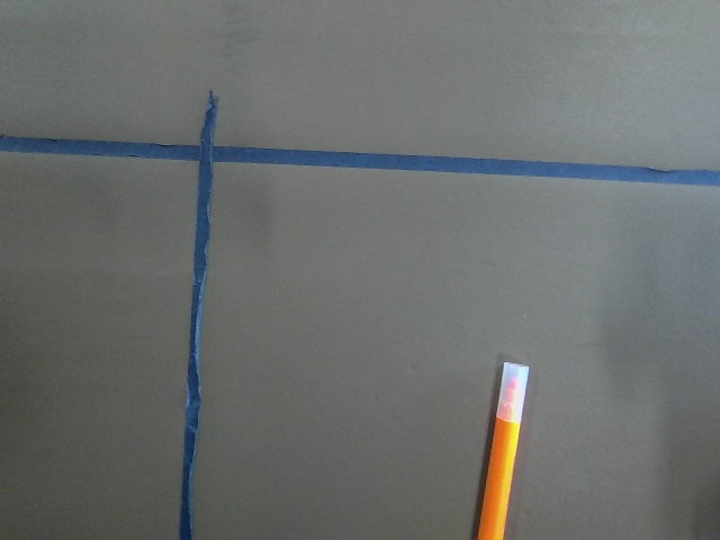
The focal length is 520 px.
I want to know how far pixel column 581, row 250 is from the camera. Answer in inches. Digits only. 13.6
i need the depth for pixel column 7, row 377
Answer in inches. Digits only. 13.5
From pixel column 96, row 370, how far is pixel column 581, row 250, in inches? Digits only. 12.9
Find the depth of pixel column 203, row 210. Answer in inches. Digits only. 13.5
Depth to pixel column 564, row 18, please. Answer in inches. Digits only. 13.6
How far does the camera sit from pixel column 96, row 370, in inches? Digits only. 13.5
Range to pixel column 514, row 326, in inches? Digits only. 13.6
